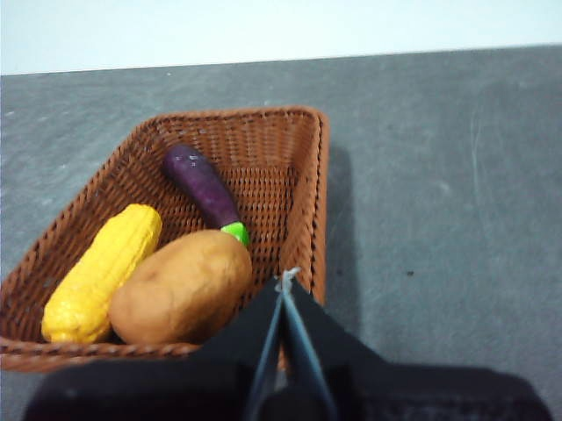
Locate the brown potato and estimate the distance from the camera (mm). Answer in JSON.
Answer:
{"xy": [180, 285], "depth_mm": 221}

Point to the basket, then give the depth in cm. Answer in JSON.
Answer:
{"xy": [289, 148], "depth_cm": 40.6}

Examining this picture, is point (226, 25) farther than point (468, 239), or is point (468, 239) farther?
point (226, 25)

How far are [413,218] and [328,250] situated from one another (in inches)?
3.25

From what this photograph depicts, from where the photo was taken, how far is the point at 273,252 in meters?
0.313

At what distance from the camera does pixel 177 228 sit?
34.7 centimetres

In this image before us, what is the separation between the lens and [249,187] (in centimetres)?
38.9

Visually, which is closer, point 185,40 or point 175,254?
point 175,254

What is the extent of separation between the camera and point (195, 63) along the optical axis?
0.750 meters

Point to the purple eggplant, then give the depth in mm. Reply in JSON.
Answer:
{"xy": [201, 182], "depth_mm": 330}

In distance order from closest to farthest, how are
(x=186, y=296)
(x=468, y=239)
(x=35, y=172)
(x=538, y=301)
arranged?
1. (x=186, y=296)
2. (x=538, y=301)
3. (x=468, y=239)
4. (x=35, y=172)

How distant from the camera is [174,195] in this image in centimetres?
38.9

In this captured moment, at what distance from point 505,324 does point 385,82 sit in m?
0.429

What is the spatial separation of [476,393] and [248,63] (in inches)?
29.11

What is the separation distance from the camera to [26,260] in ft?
0.845

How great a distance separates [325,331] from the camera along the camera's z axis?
9.1 cm

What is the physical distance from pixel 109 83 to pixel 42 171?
294 millimetres

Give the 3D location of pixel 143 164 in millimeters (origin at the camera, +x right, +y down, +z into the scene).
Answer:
(-138, -43, 380)

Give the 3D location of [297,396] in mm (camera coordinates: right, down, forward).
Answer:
(2, 35, 75)

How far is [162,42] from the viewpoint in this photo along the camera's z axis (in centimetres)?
73.3
